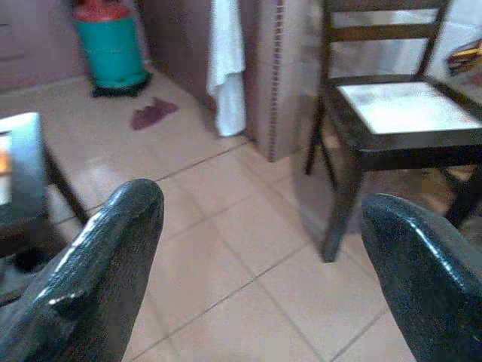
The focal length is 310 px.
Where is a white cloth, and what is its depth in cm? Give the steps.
Location: (227, 67)
Endpoints: (208, 68), (245, 68)
Size in the image = 245 - 208 = 37 px
Real size ~ 13.5 cm
Distance from the camera = focal length * real size / size in the image = 310 * 13.5 / 37 = 113.1 cm
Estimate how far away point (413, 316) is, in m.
0.074
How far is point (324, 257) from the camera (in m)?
0.899
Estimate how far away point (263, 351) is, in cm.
74.5
